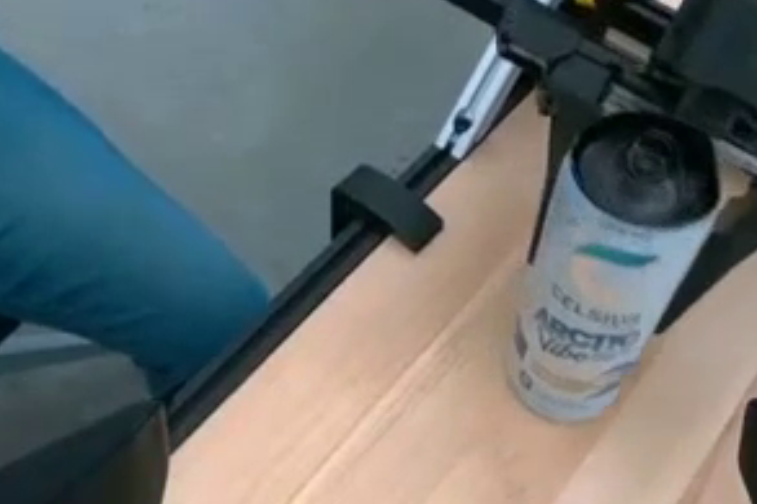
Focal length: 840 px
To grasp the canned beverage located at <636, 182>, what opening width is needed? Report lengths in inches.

approx. 2.2 in

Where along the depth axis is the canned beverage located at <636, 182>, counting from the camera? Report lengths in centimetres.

approx. 28.9 cm

